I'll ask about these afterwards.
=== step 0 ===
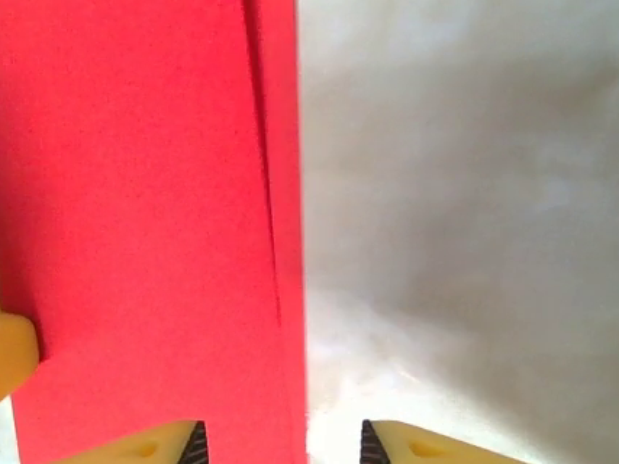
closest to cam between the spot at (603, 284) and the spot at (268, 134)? the spot at (603, 284)
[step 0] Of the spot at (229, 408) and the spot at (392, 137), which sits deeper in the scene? the spot at (229, 408)
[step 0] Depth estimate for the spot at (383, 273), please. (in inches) 4 inches
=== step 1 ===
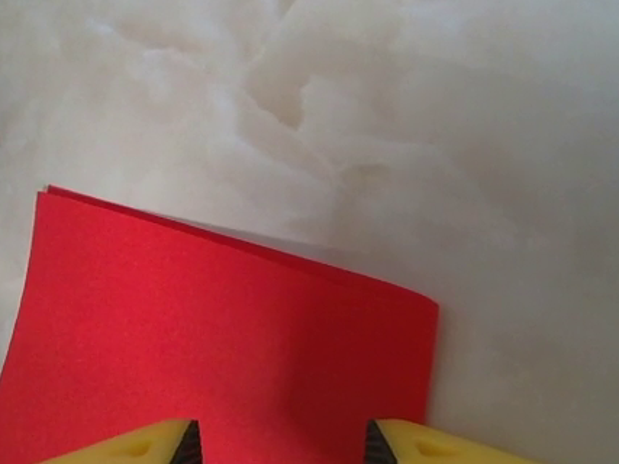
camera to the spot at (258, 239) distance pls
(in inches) 4 inches
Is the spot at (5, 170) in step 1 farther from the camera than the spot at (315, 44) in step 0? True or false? true
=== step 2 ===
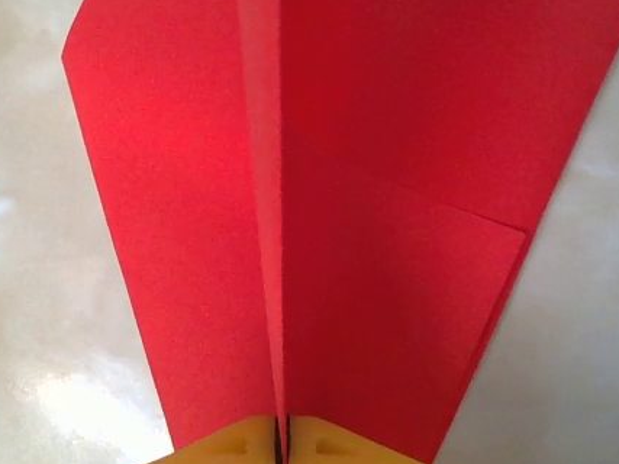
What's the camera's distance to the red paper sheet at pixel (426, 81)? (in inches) 4 inches
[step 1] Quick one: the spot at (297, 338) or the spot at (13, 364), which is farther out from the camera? the spot at (13, 364)
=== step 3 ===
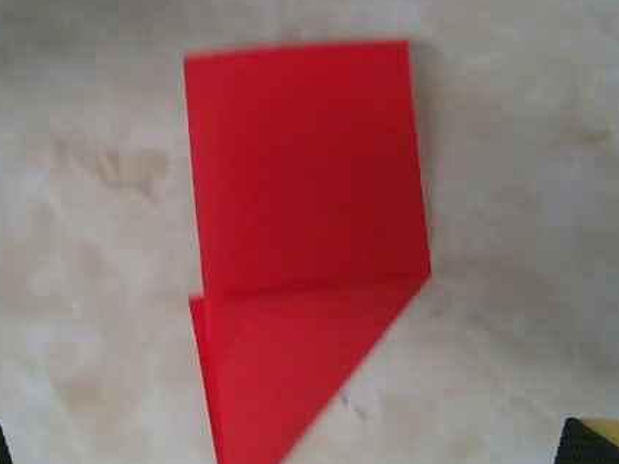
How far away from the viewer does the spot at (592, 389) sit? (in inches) 9 inches
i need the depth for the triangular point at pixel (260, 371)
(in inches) 10 inches
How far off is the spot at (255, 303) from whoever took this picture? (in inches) 10 inches
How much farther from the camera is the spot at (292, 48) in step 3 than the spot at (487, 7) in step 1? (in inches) 6 inches
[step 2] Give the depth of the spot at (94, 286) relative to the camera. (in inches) 4 inches
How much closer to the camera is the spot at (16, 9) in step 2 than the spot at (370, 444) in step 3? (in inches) 5 inches
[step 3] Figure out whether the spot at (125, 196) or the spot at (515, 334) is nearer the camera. the spot at (515, 334)
